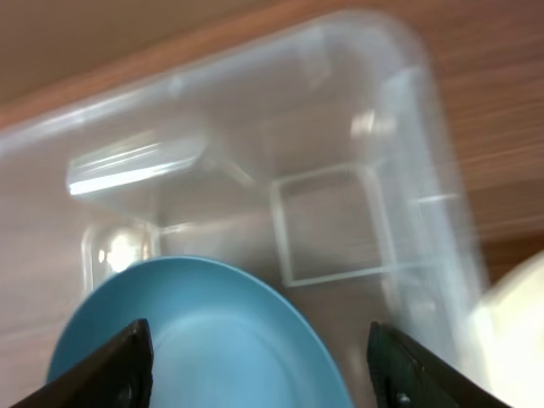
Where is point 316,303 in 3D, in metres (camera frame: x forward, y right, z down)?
(0.244, 0.030, 0.066)

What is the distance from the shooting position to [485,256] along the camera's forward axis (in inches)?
8.69

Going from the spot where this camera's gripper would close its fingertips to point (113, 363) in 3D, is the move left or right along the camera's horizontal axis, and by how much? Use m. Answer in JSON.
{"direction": "left", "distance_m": 0.030}

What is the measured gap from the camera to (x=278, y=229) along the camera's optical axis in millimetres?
259

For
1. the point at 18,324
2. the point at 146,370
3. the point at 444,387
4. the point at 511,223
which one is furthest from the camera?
the point at 18,324

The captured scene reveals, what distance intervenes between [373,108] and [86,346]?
0.227 meters

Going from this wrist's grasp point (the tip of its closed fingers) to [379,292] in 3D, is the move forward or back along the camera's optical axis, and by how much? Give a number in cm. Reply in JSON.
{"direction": "forward", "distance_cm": 13.9}

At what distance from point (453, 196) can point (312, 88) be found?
0.370 feet

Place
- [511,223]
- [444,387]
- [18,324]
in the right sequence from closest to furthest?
[444,387]
[511,223]
[18,324]

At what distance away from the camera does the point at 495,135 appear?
9.10 inches

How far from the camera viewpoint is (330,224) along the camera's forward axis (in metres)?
0.250

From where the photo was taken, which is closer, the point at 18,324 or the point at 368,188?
the point at 368,188

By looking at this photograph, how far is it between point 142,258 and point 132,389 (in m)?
0.220

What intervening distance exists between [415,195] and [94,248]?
0.251 metres

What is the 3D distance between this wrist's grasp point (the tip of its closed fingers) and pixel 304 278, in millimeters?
156

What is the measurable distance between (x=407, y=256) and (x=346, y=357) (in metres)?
0.075

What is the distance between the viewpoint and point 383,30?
263 mm

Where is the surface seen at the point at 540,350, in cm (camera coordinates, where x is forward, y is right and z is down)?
(19.3, 14.1, 7.7)

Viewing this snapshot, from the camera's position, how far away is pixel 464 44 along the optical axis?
0.808 feet

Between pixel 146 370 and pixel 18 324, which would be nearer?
pixel 146 370

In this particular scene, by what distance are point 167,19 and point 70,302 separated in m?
0.250

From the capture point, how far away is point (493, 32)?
9.53 inches

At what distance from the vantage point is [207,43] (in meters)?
0.306

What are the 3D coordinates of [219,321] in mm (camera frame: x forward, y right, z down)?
(233, -33, 74)

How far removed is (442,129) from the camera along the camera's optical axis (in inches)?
9.48

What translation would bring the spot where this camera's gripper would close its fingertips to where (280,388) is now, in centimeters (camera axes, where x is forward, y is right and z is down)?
(11.8, 0.6, 7.3)

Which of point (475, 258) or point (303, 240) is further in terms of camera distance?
point (303, 240)
